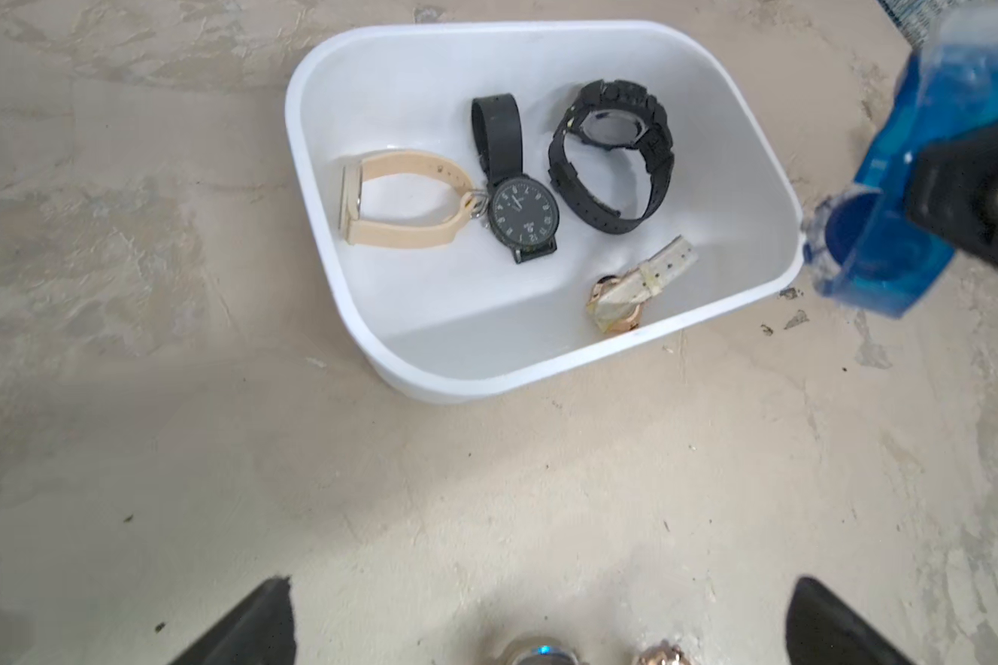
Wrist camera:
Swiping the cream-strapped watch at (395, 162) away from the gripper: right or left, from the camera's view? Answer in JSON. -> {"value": "left"}
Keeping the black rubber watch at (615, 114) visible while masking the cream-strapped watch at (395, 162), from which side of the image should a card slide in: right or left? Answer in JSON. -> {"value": "left"}
